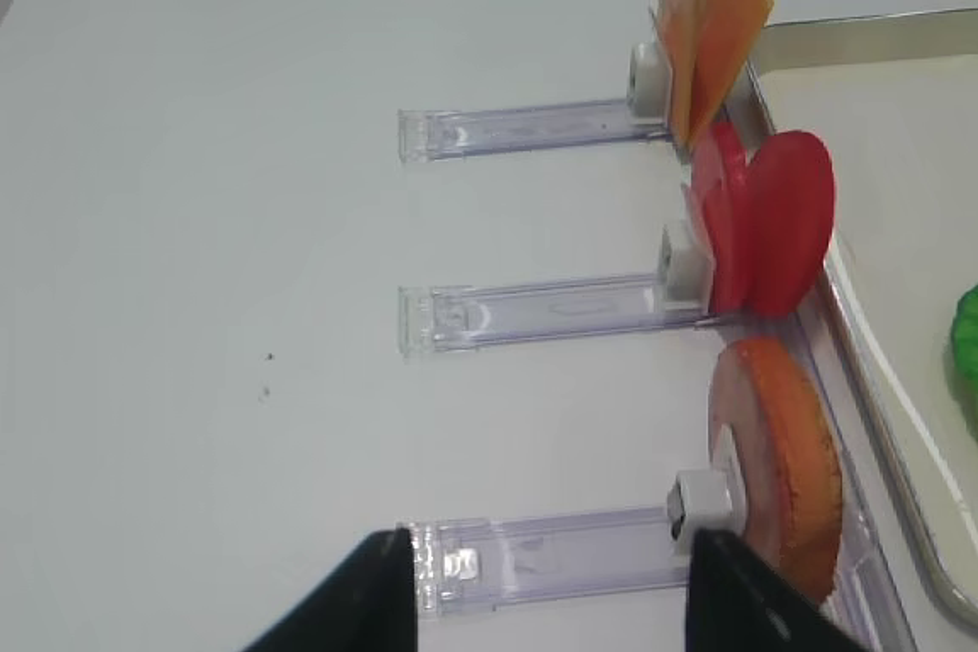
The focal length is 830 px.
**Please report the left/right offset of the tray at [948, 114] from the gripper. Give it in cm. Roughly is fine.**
right by 23 cm

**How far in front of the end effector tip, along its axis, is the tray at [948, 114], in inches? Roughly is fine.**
15 in

